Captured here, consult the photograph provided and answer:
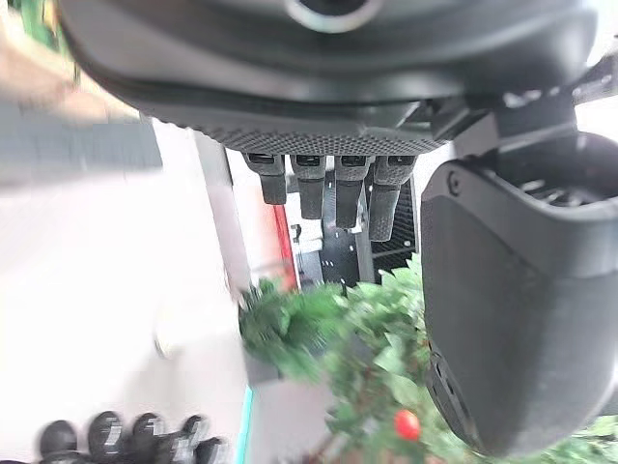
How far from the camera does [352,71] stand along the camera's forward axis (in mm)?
47

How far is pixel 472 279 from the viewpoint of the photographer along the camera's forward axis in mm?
70

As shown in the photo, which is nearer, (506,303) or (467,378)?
(506,303)

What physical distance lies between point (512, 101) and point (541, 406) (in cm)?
6.6

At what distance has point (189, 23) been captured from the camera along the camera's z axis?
4.6 centimetres

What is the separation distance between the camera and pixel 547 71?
0.047 meters

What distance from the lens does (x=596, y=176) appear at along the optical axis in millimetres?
58

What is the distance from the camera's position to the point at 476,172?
6.2cm

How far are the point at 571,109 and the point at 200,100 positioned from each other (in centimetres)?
7.1

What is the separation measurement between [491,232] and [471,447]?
82 millimetres

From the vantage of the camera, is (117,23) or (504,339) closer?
(117,23)

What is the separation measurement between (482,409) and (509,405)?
0.013m

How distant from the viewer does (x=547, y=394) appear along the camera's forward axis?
2.51 inches

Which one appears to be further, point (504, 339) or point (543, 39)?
point (504, 339)

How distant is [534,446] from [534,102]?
0.085 meters

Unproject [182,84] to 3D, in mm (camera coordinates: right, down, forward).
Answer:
(-27, -30, 56)

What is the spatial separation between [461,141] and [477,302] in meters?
0.037

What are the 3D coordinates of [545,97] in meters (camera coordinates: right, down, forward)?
(0.040, -0.026, 0.054)

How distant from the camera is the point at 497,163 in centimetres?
5.8

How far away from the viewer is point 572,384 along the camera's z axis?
64mm

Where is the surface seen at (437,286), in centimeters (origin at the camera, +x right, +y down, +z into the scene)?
(3.4, 1.3, 8.7)
